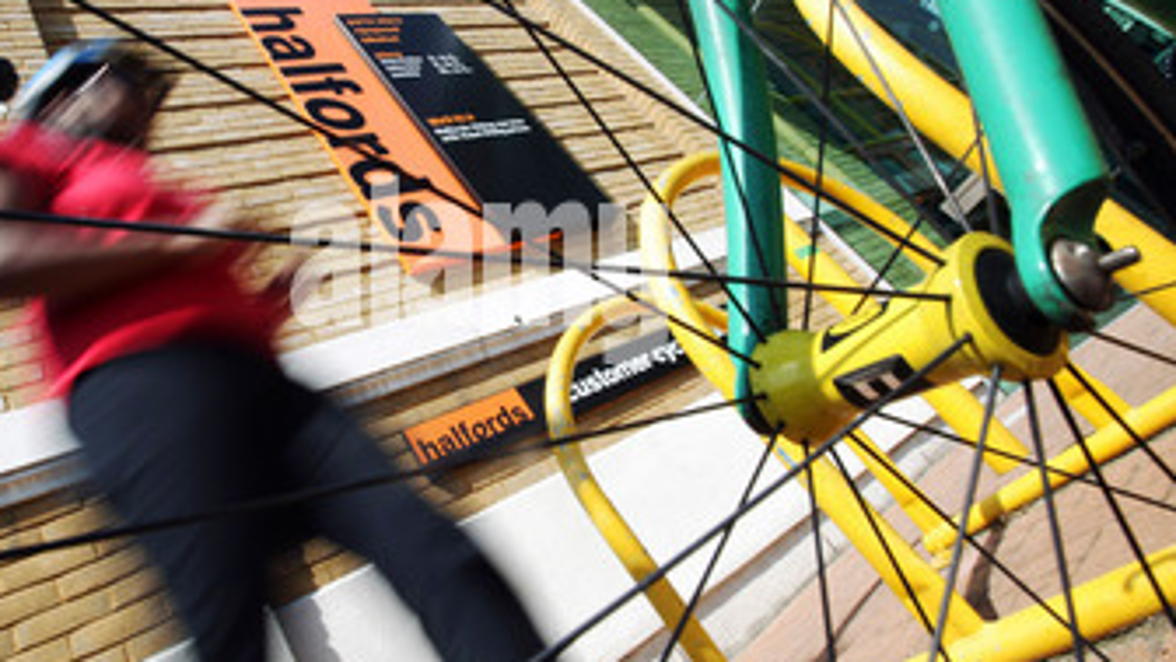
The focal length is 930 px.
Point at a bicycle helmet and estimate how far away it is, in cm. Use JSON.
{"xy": [85, 71], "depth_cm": 162.9}
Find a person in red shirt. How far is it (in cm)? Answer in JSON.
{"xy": [229, 429], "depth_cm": 131.7}
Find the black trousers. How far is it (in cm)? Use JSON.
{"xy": [225, 555], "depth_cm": 124.8}
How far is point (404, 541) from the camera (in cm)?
133.4
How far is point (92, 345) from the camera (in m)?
1.393
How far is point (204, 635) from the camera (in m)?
1.208
